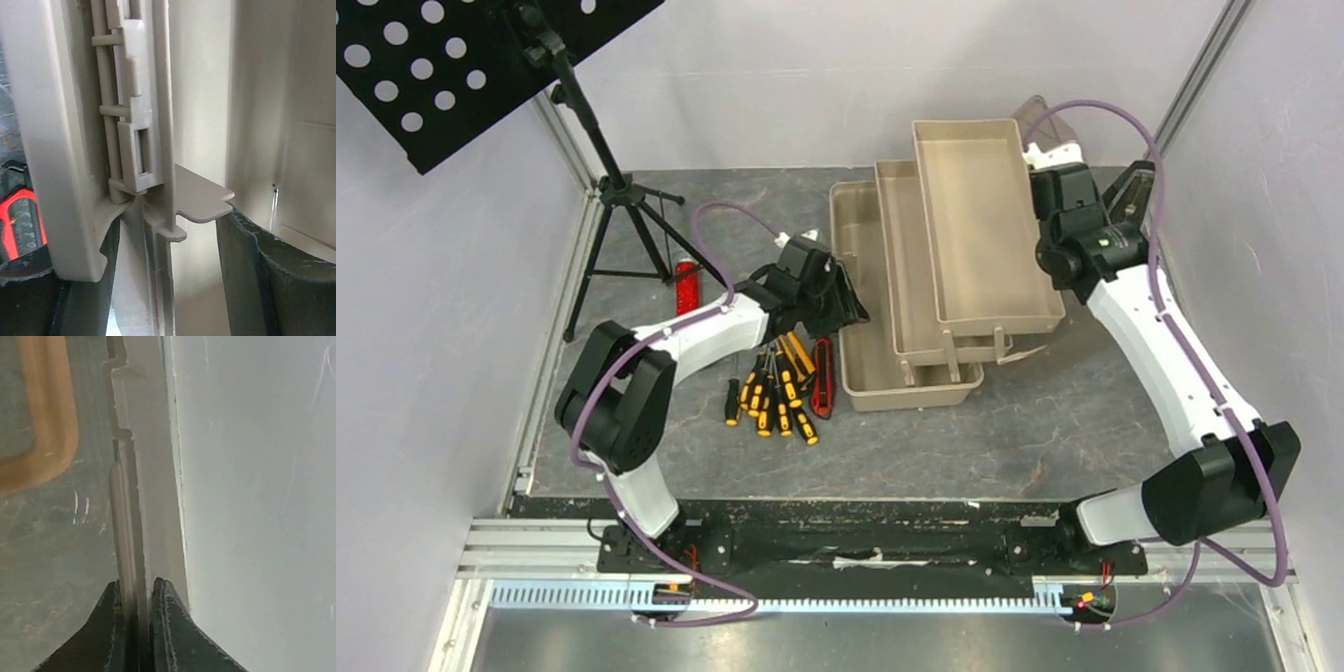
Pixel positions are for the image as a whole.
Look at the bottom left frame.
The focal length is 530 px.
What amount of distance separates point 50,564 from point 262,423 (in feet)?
0.73

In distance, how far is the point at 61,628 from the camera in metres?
0.42

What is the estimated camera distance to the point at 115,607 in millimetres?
116

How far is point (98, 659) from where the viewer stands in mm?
87

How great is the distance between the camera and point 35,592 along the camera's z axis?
404 mm

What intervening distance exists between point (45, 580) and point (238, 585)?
0.20 meters

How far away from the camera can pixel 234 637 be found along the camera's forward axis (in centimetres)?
52.7

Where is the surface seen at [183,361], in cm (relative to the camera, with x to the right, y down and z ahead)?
(1.5, -14.4, 54.3)

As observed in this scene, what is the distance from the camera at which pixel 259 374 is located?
0.47 meters

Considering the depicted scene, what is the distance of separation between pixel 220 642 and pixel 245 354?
285mm

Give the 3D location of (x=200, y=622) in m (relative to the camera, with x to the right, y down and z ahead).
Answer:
(0.035, 0.129, 0.562)

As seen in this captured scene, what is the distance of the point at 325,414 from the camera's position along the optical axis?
16.59 inches

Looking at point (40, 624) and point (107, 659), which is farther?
point (40, 624)

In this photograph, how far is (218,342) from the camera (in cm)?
50.3

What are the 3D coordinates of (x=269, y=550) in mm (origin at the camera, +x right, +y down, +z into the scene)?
(92, 42, 480)

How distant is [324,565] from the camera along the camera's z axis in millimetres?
438

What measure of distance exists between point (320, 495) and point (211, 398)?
5.99 inches

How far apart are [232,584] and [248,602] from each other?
2.4 cm

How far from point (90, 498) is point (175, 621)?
32.6cm
